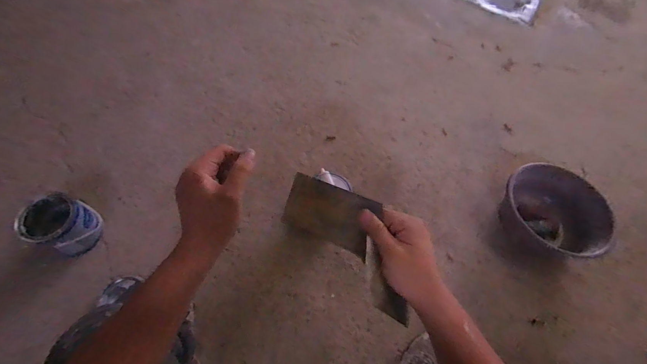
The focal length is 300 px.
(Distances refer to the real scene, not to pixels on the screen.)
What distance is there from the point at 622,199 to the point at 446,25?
3.872ft

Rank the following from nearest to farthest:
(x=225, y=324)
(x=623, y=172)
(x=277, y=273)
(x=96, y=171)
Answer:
(x=225, y=324) → (x=277, y=273) → (x=96, y=171) → (x=623, y=172)

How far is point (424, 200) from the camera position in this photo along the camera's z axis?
3.886 ft

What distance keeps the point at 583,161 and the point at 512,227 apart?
0.574 m

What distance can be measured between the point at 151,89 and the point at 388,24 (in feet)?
4.207

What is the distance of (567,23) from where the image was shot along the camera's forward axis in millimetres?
2007

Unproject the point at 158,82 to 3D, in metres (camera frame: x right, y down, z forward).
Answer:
(-0.763, -0.457, 1.374)

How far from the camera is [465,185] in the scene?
1.219 m

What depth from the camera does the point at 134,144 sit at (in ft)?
4.026

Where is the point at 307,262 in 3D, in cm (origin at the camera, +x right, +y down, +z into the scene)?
(-5.5, 27.0, 100.4)

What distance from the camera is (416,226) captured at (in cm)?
36.5

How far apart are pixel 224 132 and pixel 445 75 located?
1.083 metres

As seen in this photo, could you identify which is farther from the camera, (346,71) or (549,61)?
(549,61)

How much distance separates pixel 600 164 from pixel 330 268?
125.1 cm

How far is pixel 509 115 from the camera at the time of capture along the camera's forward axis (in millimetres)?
1442

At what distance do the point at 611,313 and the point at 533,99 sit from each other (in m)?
0.944

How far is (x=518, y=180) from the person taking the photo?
3.729 feet

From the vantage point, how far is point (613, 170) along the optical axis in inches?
51.80

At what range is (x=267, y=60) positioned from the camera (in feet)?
4.870

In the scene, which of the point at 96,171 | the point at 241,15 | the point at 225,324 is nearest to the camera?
the point at 225,324

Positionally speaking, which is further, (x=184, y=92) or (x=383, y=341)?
(x=184, y=92)

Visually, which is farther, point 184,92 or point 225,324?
point 184,92

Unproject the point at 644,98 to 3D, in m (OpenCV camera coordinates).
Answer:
(1.465, -0.382, 1.454)
